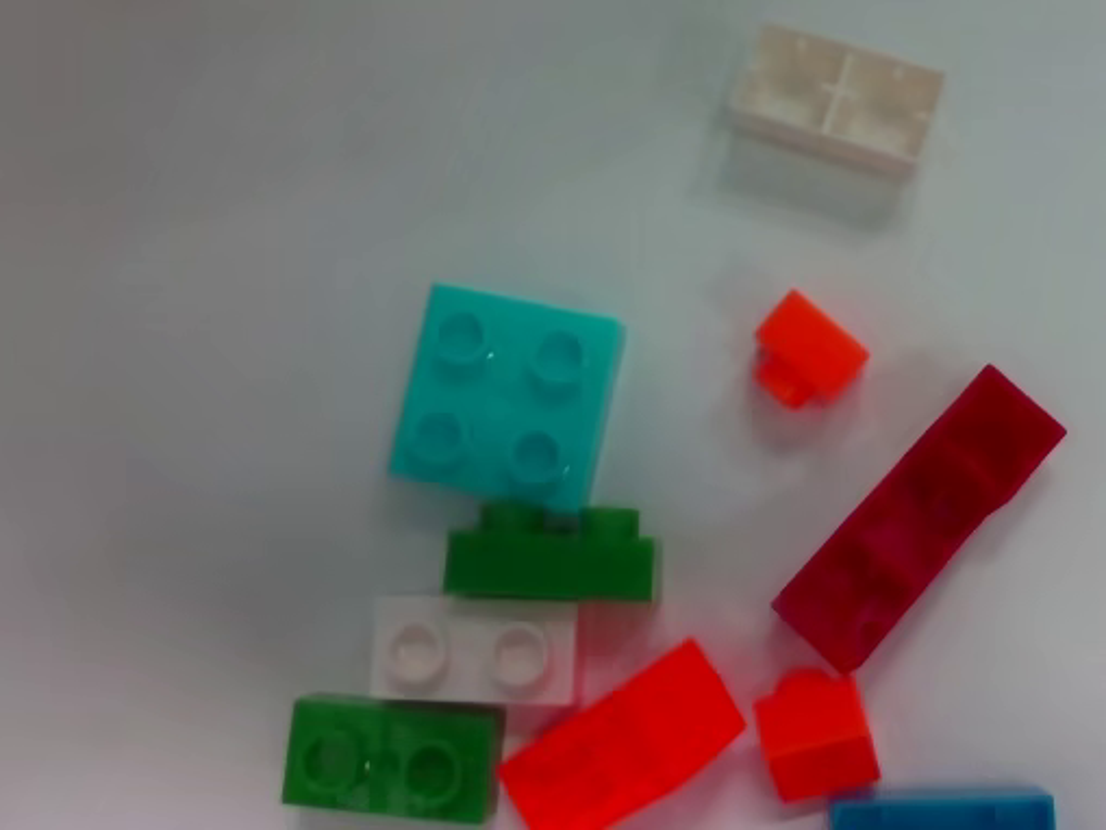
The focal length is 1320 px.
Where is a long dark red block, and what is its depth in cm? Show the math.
Location: (920, 516)
Edge pixels: (808, 642), (1027, 398)
Span in the image = √((1027 - 808)² + (642 - 398)²) = 328 px
Real span ≈ 4.8 cm
Distance = focal length × real span / span in the image = 1320 × 4.8 / 328 = 19.3 cm
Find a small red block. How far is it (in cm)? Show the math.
Location: (811, 344)
Edge pixels: (761, 324), (844, 394)
Span in the image = √((844 - 761)² + (394 - 324)²) = 109 px
Real span ≈ 1.6 cm
Distance = focal length × real span / span in the image = 1320 × 1.6 / 109 = 19.4 cm
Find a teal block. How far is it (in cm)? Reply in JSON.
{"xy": [511, 398], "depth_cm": 20.3}
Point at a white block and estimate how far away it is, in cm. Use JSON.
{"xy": [835, 103], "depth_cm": 20.4}
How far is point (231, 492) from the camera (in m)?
0.213
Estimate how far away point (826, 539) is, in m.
0.194
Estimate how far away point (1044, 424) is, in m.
0.195
